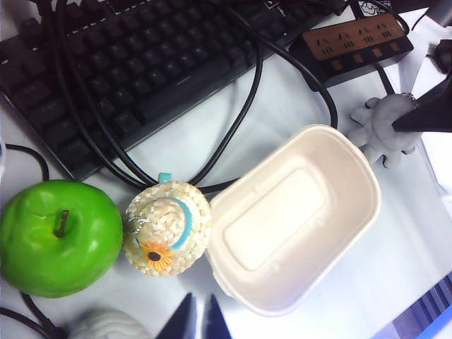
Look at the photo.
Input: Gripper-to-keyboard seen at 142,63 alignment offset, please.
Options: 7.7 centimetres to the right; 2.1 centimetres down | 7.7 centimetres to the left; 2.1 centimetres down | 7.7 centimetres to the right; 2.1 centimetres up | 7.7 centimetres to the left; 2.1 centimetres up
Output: 7.7 centimetres to the left; 2.1 centimetres up
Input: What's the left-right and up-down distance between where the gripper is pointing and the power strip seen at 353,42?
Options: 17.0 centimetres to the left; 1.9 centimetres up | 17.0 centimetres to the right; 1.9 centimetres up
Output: 17.0 centimetres to the right; 1.9 centimetres up
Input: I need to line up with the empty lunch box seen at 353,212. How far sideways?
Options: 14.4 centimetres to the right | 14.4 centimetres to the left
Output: 14.4 centimetres to the right
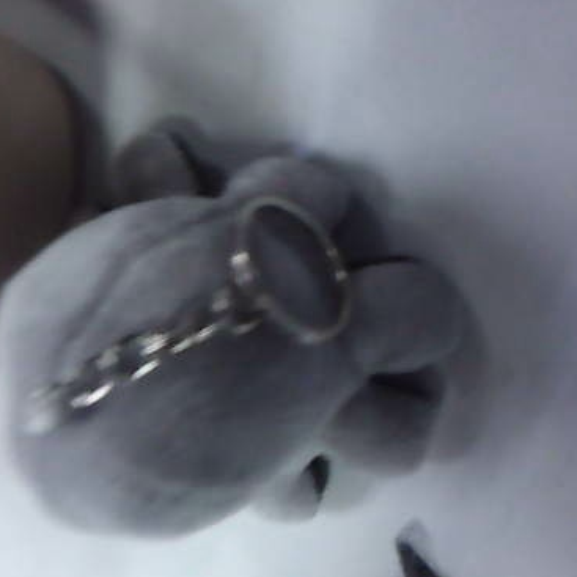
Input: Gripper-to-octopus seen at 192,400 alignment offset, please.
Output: 0.1 centimetres to the right; 1.3 centimetres up
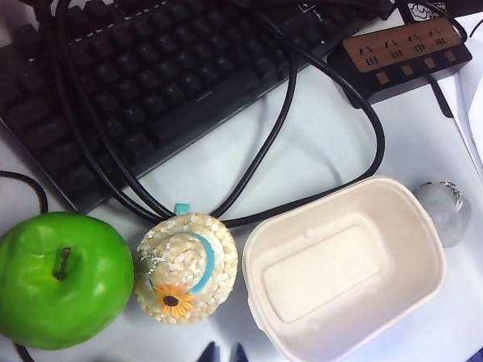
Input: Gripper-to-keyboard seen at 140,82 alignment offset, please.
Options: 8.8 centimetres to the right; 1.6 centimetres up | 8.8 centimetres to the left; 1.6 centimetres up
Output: 8.8 centimetres to the left; 1.6 centimetres up
